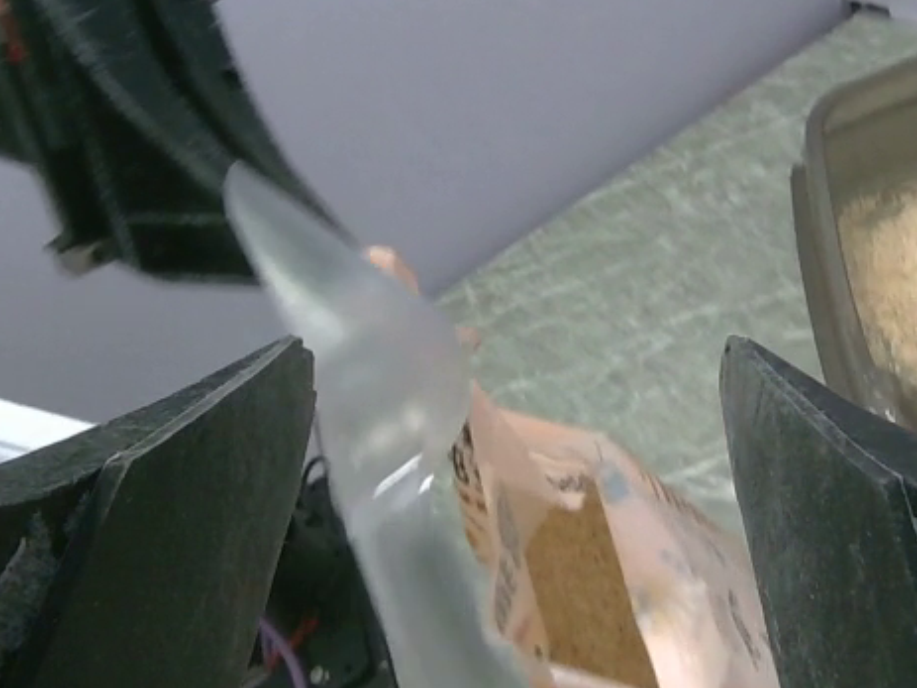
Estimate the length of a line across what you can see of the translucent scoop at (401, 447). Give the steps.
True size ≈ 3.6 cm
Opposite edges: (328, 473), (461, 426)
Apparent size = √((461 − 328)² + (473 − 426)²) = 141 px
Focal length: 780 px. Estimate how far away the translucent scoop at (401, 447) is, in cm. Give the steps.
Distance from the camera = focal length × true size ÷ apparent size = 780 × 3.6 ÷ 141 = 19.9 cm
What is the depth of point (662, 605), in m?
0.297
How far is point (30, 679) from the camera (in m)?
0.069
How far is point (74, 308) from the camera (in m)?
0.739
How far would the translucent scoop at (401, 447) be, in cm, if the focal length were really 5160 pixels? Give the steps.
Distance from the camera = focal length × true size ÷ apparent size = 5160 × 3.6 ÷ 141 = 131.7 cm
